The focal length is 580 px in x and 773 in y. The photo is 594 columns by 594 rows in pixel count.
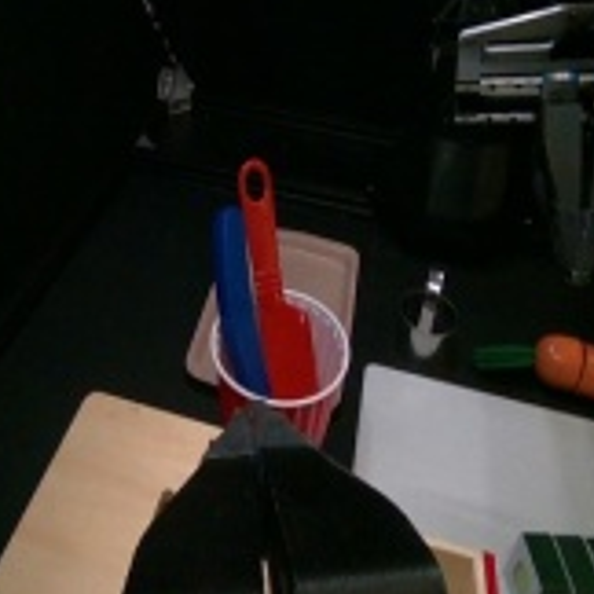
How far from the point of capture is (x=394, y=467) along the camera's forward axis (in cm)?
47.8

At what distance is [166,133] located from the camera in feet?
2.575

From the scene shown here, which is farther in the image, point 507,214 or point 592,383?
point 507,214

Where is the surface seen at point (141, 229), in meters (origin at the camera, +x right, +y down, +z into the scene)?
(-0.179, -0.058, 0.651)

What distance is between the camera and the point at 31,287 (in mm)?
548

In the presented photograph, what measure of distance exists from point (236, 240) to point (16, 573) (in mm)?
211

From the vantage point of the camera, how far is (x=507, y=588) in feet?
1.372

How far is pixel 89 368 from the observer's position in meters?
0.515

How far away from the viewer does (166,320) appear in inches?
22.19

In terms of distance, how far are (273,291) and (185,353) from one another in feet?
0.493

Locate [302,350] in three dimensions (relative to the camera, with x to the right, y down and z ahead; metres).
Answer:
(0.003, 0.030, 0.437)

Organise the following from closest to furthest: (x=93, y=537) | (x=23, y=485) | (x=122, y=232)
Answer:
(x=93, y=537), (x=23, y=485), (x=122, y=232)

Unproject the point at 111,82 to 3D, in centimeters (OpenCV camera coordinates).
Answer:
(-21.4, -18.5, 65.6)

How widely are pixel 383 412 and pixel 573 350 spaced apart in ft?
0.587

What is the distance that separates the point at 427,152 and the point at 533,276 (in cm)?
15.6

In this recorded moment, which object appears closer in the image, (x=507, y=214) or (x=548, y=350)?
(x=548, y=350)

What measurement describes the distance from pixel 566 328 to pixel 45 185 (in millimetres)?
537

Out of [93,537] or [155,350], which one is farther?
[155,350]

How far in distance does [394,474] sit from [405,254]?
0.243m

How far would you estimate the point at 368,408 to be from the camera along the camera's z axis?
514mm

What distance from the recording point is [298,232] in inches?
26.58

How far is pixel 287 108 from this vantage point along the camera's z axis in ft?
2.741

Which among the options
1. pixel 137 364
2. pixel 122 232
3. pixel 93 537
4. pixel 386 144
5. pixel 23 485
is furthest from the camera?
pixel 386 144
